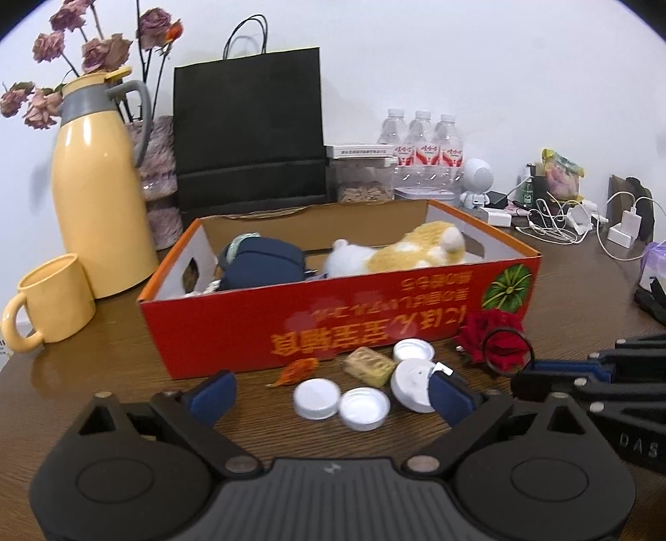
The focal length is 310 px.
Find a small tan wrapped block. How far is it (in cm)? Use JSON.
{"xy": [367, 367], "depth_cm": 21.3}
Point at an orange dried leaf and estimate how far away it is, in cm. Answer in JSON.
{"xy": [298, 371], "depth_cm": 21.1}
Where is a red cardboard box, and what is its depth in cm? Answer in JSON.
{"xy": [317, 324], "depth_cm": 21.1}
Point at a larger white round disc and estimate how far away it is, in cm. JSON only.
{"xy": [410, 384], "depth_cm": 18.4}
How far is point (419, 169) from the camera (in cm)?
57.6
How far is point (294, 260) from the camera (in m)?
0.285
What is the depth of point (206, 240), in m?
0.376
